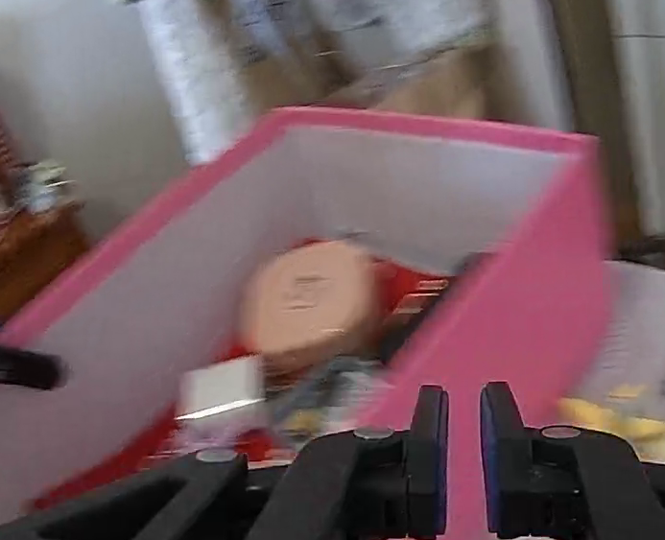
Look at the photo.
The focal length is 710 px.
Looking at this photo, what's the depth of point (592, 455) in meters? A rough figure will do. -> 0.09
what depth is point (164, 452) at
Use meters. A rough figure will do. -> 0.38
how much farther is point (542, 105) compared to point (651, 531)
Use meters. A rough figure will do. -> 1.25
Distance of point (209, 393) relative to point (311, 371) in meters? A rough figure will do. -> 0.06
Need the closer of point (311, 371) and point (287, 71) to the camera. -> point (311, 371)
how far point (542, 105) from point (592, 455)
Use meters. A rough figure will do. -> 1.32
